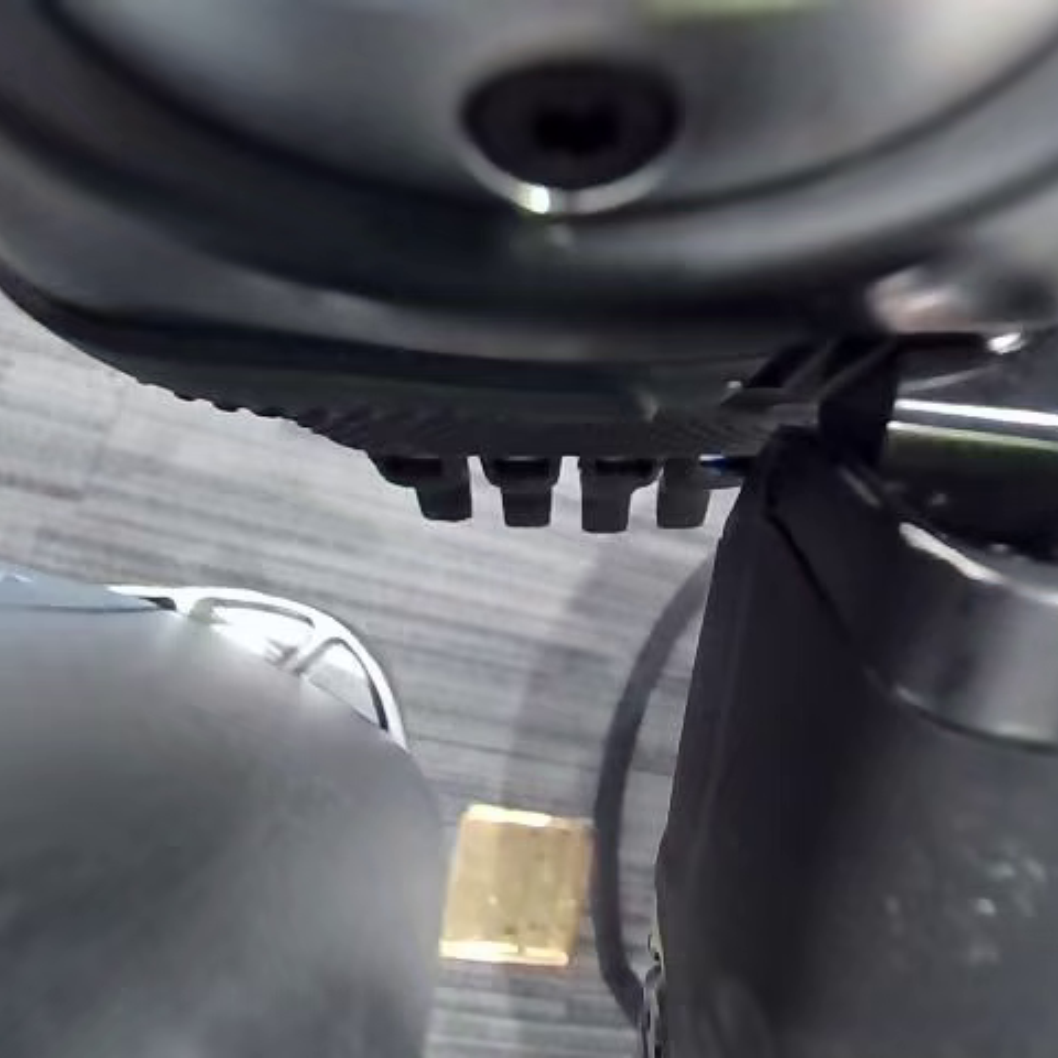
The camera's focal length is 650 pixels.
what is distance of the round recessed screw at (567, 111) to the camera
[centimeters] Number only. 4.0
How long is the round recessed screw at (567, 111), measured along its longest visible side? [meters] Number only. 0.013
